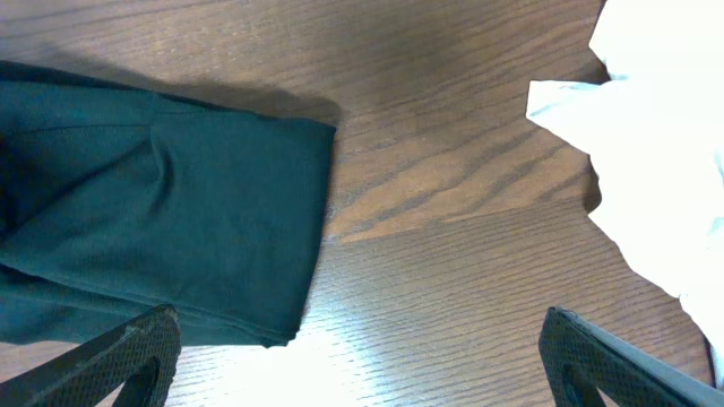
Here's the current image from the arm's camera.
sideways offset of the dark cloth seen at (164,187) from fingertips (cm): left: 13
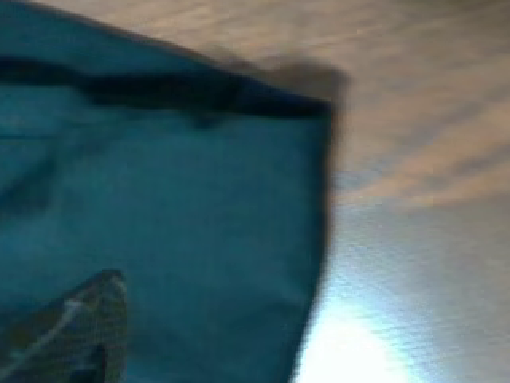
sideways offset of the dark cloth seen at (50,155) from fingertips (cm): left: 15
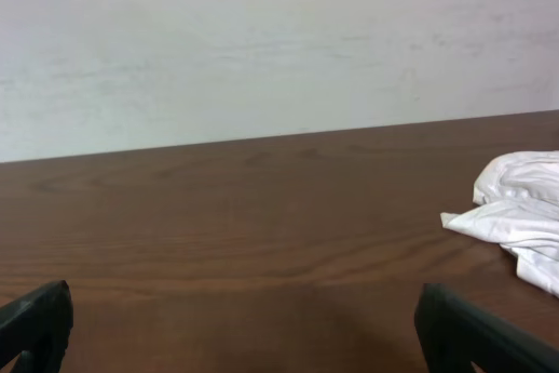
sideways offset of the white garment seen at (532,185) from fingertips (cm): right: 31
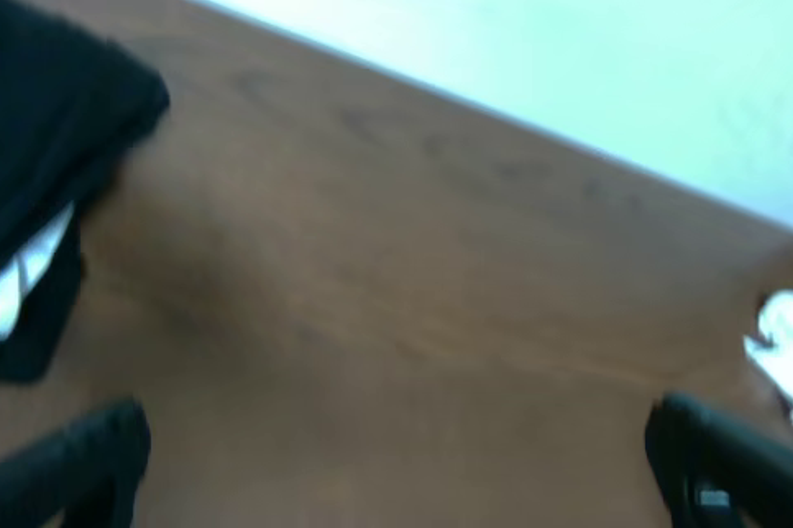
sideways offset of the dark cloth seen at (13,102) from fingertips (cm): left: 20
